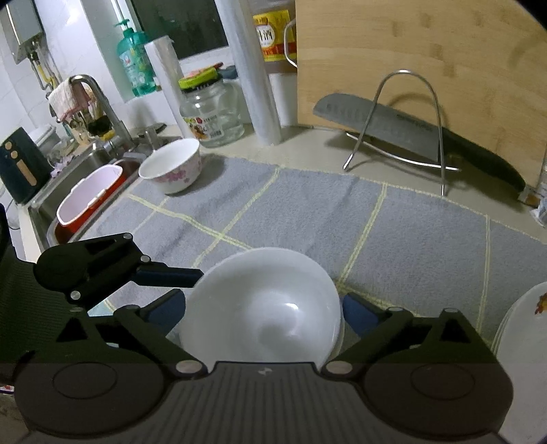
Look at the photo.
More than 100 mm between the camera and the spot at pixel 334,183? Yes
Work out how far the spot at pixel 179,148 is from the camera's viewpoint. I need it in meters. 0.409 m
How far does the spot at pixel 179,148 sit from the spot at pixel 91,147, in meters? 0.737 m
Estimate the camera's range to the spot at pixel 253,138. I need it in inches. 18.0 in
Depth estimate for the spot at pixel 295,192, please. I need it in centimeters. 32.6 cm
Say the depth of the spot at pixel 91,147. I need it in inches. 32.6 in
